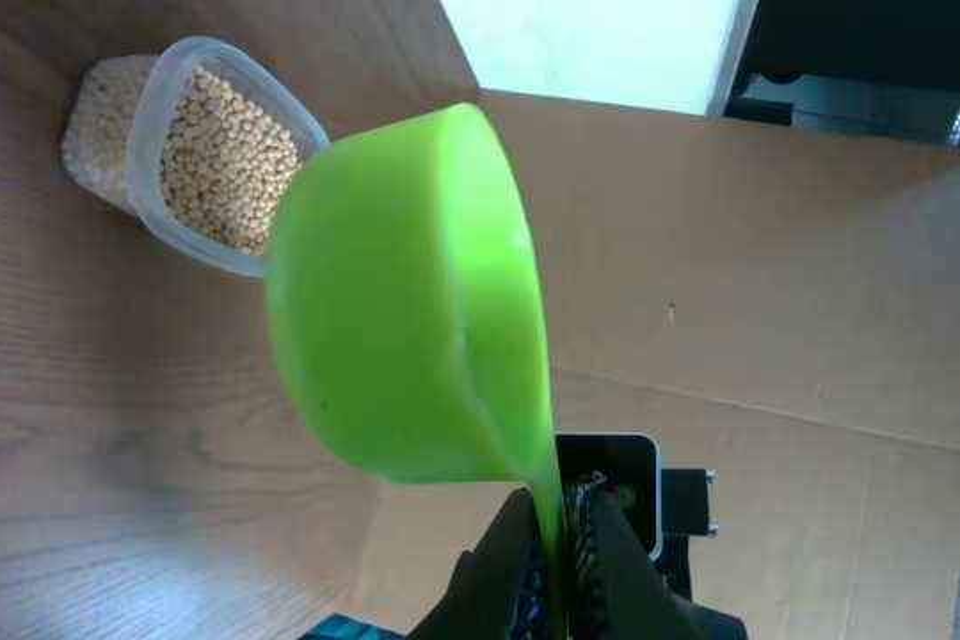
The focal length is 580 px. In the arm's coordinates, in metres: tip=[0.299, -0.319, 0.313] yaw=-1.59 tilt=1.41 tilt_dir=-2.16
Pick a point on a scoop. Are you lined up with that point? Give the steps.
Scoop: at (402, 274)
Where the gripper would land if lowered straight down: left of the image
Gap right in the image ≈ 0.016 m
Gap up in the image ≈ 0.042 m
Image right, in the arm's axes = (cos(yaw), sin(yaw)) = (cos(-1.59), sin(-1.59)) = (-0.019, -1.000)
Image up, in the arm's axes = (-sin(yaw), cos(yaw)) = (1.000, -0.019)
Move = gap right · image right + gap up · image up = 0.016 · (-0.019, -1.000) + 0.042 · (1.000, -0.019) = (0.042, -0.017) m
Target = tip + move = (0.299, -0.319) + (0.042, -0.017) = (0.341, -0.336) m
Length of the move = √(0.042² + (-0.017)²) = 0.045 m
Lined up (within 0.02 m)? 0.045 ≥ 0.02, so no
